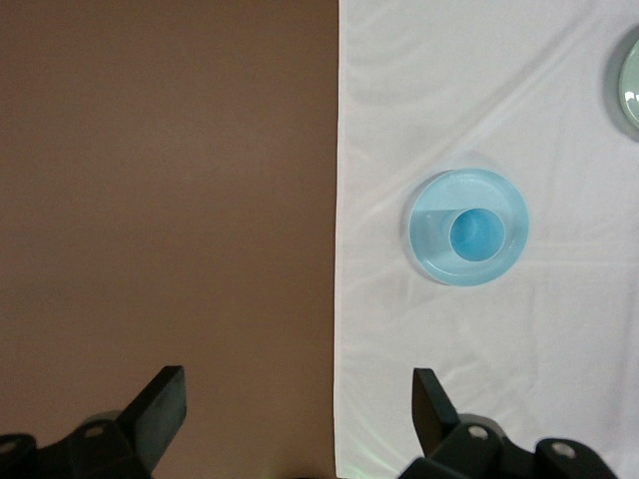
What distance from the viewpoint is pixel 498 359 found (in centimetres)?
64.4

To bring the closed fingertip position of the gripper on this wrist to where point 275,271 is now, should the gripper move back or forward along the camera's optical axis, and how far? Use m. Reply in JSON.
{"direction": "forward", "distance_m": 0.469}

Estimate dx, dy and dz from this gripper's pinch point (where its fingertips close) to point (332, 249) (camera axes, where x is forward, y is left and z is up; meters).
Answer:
(0.459, -0.027, 0.052)

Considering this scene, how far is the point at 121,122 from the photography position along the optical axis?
1.975 feet

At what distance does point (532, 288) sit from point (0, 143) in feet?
2.905

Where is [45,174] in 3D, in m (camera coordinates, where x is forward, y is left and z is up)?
(0.619, 0.448, 0.113)

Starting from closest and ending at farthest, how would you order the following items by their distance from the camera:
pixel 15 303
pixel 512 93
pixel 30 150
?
pixel 512 93
pixel 30 150
pixel 15 303

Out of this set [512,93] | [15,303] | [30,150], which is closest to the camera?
[512,93]

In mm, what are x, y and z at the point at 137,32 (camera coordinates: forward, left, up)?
(579, 280, 320)

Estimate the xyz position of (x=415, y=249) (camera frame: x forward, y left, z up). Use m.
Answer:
(0.614, -0.148, -0.010)

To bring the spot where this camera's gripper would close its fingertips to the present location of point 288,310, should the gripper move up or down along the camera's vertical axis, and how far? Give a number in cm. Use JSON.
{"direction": "down", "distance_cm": 4.9}

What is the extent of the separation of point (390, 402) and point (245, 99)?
553 millimetres

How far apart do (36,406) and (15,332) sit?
14.1cm

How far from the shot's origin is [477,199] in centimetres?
59.9

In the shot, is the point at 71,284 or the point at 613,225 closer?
the point at 613,225

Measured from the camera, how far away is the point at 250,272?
635 mm

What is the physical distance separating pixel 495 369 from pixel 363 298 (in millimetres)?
255

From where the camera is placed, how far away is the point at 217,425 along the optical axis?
683mm

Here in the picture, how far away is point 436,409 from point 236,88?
57.6 cm

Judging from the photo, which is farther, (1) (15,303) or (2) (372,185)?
(1) (15,303)

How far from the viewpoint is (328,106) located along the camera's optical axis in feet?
1.929

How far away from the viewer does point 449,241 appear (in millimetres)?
603

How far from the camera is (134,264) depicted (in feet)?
2.097

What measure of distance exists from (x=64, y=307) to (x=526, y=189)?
2.576 feet

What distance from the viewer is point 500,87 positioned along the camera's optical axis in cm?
57.4

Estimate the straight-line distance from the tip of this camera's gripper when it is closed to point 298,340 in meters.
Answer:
0.498
